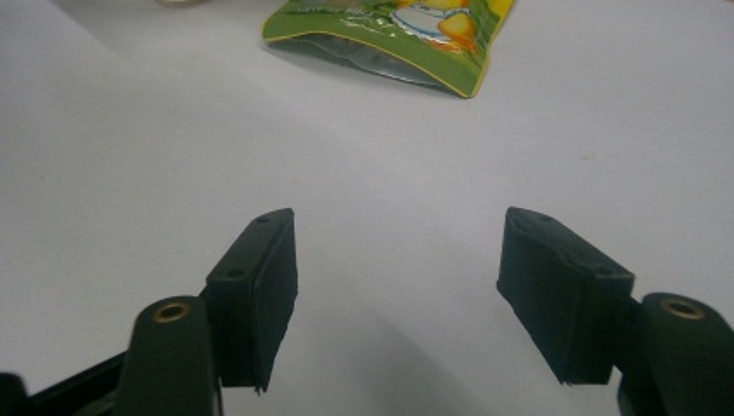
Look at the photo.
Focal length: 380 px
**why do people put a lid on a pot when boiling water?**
it traps the heat so the water boils faster.

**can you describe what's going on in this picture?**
two dark gripper fingers are held open over a plain, pale surface. part of a shiny, colourful packet pokes in at the top, and a bit of something pale is just visible near the top left. the middle of the surface is empty.

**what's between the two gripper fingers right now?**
nothing, just empty surface

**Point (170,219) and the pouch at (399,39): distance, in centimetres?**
15.8

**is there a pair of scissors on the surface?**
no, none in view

